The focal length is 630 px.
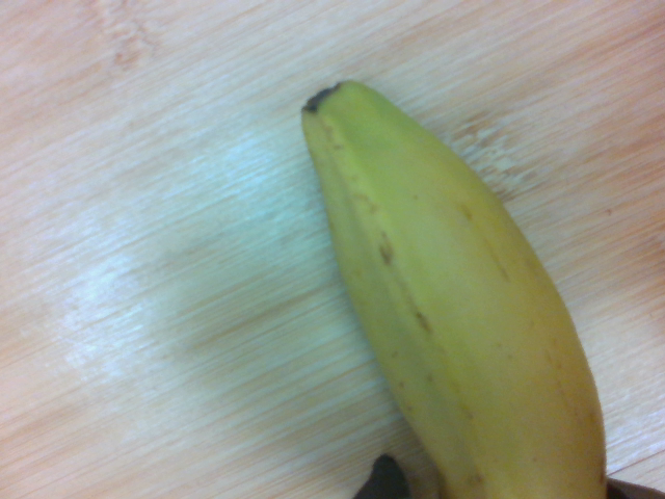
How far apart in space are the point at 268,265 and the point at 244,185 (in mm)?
17

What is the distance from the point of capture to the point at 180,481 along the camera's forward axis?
0.437 feet

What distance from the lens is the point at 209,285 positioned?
12.8cm

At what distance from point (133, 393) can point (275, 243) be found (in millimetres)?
43

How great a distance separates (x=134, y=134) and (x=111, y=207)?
0.015m

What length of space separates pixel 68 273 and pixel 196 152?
36 mm

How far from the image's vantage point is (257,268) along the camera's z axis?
0.128 meters

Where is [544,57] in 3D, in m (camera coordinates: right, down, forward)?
(0.041, -0.037, 0.123)

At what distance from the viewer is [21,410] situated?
13.0 cm

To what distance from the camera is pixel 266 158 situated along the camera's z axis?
0.409ft

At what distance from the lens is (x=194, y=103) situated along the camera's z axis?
0.123m

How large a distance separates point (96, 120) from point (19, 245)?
3.0cm

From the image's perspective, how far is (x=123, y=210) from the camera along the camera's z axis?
0.125 metres

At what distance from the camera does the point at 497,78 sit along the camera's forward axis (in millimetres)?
123

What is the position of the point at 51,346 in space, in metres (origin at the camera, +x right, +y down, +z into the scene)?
(-0.057, 0.019, 0.129)

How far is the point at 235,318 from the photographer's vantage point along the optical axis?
0.129m

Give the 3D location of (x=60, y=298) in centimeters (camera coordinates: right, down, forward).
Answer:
(-5.4, 1.0, 12.7)
